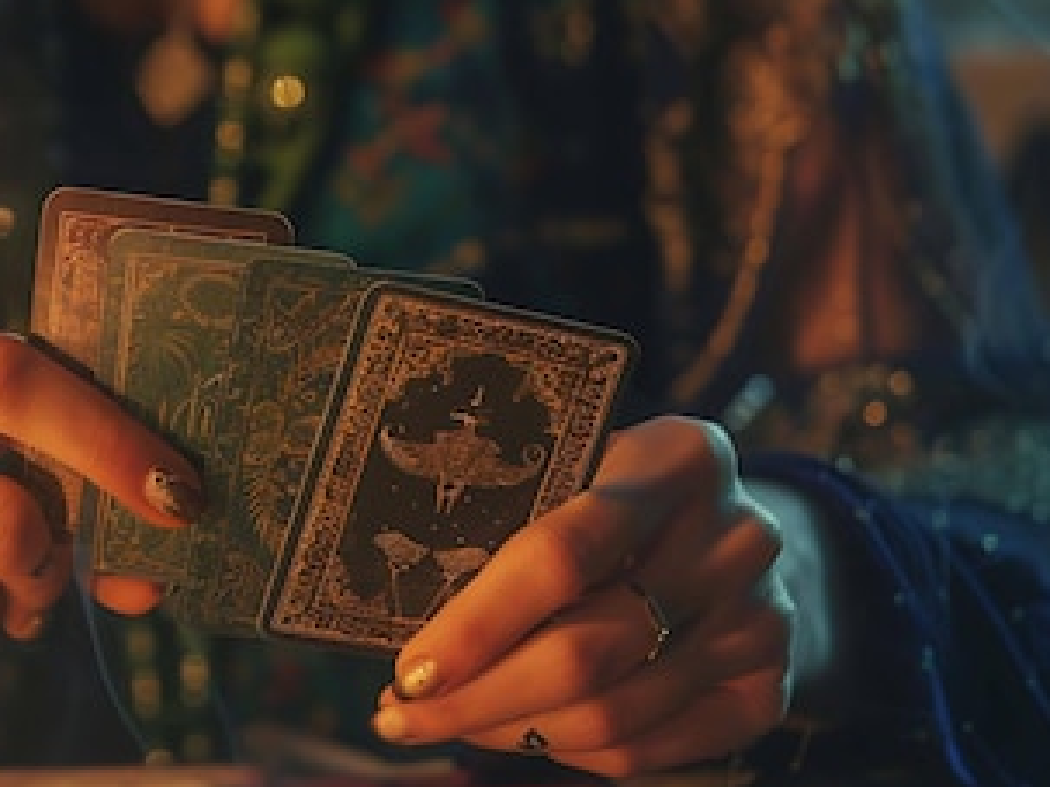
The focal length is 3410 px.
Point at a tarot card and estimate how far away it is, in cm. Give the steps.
Location: (275, 428)
Edge pixels: (209, 629), (327, 265)
Size in pixels = sqrt((327 - 209)^2 + (629 - 265)^2) = 383 px
Actual size ≈ 9.2 cm
Distance = focal length * actual size / size in pixels = 3410 * 9.2 / 383 = 81.9 cm
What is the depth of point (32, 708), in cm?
109.7
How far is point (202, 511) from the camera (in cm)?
82.6
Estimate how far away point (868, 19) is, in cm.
113.8
